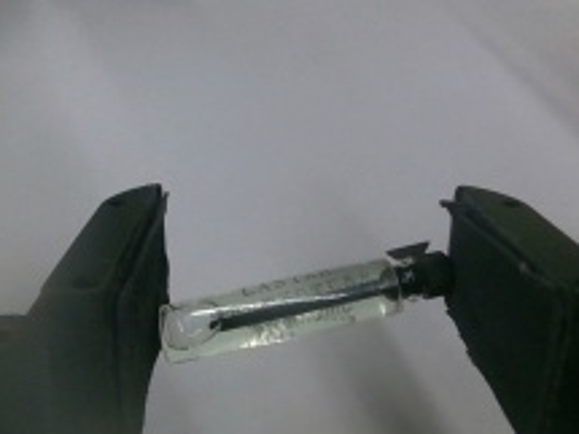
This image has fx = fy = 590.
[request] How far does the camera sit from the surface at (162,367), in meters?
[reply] 0.154
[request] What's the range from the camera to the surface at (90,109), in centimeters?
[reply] 20.8
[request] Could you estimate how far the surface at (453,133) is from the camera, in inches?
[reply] 7.2
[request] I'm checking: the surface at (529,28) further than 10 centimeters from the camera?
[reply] yep
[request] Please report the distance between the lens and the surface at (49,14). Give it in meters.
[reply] 0.240
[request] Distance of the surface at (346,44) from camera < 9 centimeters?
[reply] nope
